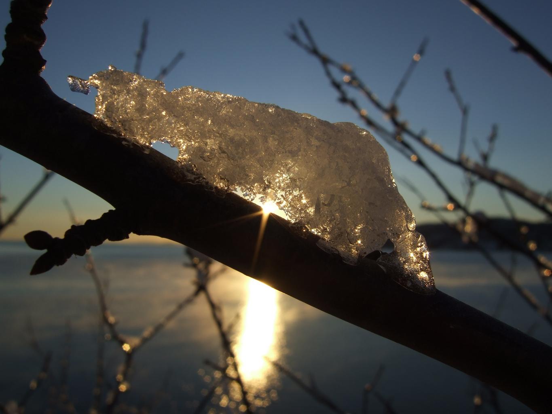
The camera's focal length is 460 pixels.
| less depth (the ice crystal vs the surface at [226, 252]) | The surface at [226, 252]. |
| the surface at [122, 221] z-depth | 0.09 m. |
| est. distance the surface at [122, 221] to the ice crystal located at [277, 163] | 0.04 m. |
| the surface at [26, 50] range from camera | 0.09 m. |
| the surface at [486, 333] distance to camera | 0.09 m. |
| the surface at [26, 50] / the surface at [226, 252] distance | 0.05 m. |
